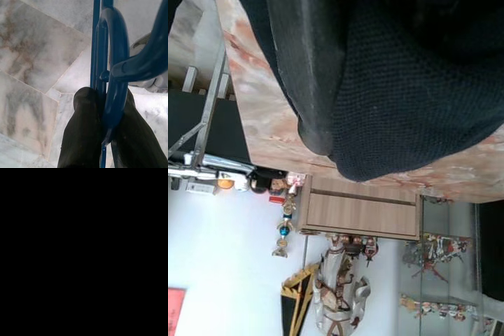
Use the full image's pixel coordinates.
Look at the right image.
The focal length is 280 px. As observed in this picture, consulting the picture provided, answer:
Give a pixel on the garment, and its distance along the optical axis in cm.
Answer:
[421, 91], 7.2 cm

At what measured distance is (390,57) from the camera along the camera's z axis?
0.229 feet

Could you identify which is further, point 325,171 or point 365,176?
point 325,171

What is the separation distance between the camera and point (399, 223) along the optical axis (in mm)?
1313

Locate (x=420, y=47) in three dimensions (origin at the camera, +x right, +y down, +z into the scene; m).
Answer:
(0.021, -0.029, 0.067)

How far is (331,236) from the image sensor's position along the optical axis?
4.752 ft

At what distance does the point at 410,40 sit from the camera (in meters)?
0.067

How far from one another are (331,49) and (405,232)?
1.316 metres

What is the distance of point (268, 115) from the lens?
0.504 metres

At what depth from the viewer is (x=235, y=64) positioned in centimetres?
36.7

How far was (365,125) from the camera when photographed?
71 millimetres

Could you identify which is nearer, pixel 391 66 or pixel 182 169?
pixel 391 66

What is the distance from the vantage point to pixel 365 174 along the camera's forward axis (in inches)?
3.35

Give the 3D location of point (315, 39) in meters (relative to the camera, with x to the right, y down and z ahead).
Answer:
(-0.005, -0.034, 0.073)

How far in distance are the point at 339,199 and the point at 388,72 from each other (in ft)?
4.073

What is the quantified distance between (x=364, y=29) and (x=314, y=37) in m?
0.013

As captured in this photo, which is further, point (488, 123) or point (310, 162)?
point (310, 162)

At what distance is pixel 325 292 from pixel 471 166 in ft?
3.699
